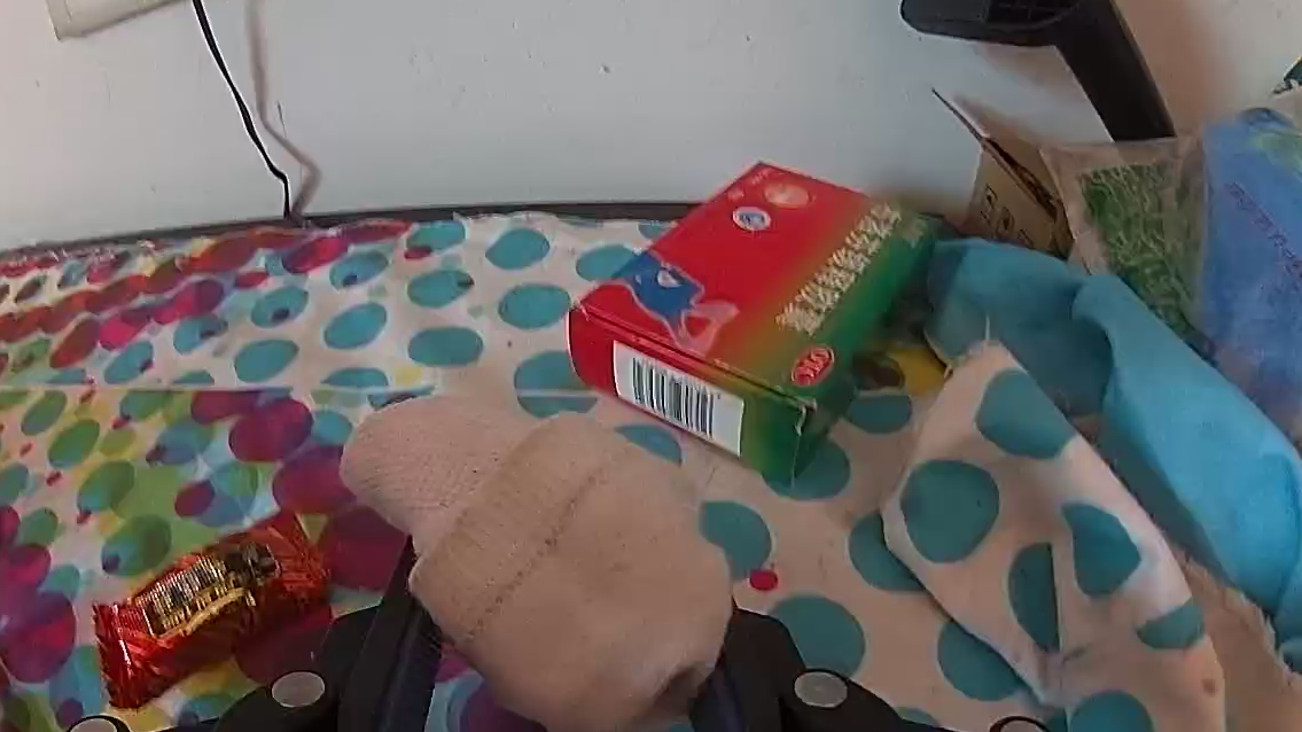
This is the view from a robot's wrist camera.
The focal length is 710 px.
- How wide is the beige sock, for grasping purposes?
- About 0.042 meters.
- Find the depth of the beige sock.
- It's 0.093 meters away.
